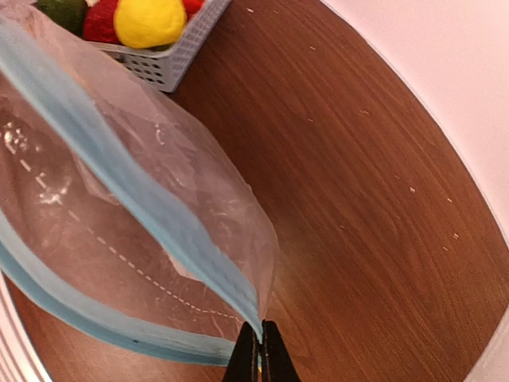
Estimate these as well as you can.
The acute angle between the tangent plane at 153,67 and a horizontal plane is 84°.
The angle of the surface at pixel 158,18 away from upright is 33°.
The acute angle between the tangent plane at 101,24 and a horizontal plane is 44°.
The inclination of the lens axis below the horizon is 70°.
